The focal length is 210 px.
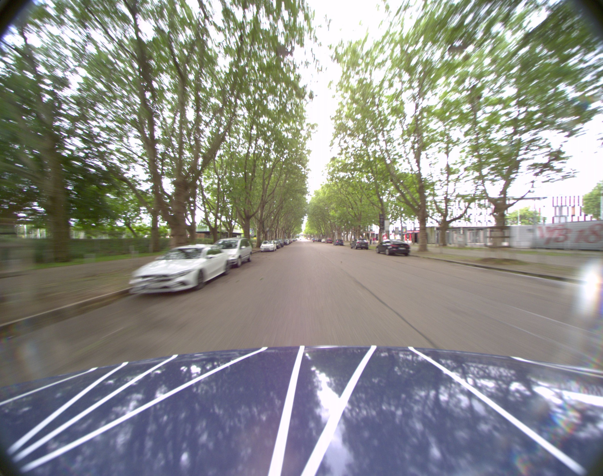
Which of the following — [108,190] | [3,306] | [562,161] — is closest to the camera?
[3,306]

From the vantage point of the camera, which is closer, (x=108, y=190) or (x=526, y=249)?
(x=526, y=249)

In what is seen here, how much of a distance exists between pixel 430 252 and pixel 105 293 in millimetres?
22066

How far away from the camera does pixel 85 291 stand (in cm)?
683

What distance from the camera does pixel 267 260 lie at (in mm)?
16017

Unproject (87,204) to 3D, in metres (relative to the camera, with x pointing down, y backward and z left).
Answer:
(-3.42, -20.20, 20.54)

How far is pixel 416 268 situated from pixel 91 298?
1305 cm

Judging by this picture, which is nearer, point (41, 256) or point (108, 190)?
point (41, 256)

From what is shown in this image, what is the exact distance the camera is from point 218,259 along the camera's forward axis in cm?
867

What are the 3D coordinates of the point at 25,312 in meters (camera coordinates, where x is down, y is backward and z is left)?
(1.61, -4.70, 6.16)

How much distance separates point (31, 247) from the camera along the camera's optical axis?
540 inches

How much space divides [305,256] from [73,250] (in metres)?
15.9

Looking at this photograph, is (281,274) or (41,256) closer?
(281,274)

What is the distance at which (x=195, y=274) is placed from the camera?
6.58 m

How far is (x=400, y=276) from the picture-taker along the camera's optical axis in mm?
8898

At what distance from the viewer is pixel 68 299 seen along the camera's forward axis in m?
6.02

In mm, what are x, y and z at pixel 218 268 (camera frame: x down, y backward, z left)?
(1122, -8489, 3374)

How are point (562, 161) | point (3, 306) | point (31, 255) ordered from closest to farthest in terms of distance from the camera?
point (3, 306) < point (31, 255) < point (562, 161)

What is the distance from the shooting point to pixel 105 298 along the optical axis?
242 inches

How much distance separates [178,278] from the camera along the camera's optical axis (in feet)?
20.3

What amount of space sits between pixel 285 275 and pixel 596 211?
8718 centimetres

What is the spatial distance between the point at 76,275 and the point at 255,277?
7.95 meters

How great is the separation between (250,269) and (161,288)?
596 cm
